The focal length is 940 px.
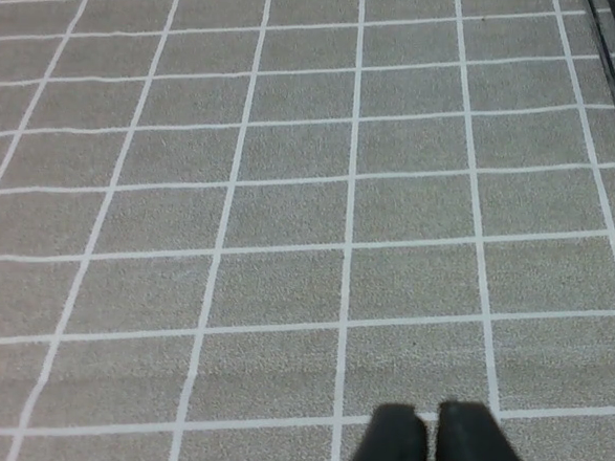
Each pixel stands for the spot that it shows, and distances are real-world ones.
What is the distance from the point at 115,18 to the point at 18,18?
4.8 centimetres

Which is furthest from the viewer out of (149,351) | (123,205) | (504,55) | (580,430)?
(504,55)

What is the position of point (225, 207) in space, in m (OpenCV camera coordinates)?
(-0.030, -0.008, 0.356)

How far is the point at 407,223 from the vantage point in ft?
1.11

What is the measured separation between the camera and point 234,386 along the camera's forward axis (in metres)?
0.29

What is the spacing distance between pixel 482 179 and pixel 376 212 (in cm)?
4.3

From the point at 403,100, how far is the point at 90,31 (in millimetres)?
160

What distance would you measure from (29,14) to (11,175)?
0.13 m

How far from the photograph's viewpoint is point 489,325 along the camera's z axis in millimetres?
300

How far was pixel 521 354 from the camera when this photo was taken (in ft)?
0.95

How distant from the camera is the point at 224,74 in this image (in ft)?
1.39

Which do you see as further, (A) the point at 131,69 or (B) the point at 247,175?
(A) the point at 131,69

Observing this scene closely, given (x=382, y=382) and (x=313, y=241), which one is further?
(x=313, y=241)

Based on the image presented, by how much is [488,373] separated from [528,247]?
0.06 m

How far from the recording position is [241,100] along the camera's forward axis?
40.7 cm

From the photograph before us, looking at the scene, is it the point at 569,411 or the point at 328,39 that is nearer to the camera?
the point at 569,411

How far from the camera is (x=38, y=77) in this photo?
0.43 m

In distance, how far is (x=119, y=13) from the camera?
47.1cm

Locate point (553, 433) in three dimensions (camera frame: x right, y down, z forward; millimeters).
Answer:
(71, 59, 267)

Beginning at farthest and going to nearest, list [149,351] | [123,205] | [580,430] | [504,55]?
[504,55]
[123,205]
[149,351]
[580,430]

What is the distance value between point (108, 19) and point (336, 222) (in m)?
0.19

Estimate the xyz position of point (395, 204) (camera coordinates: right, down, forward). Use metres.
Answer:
(0.032, -0.009, 0.347)

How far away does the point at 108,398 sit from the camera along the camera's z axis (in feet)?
0.97
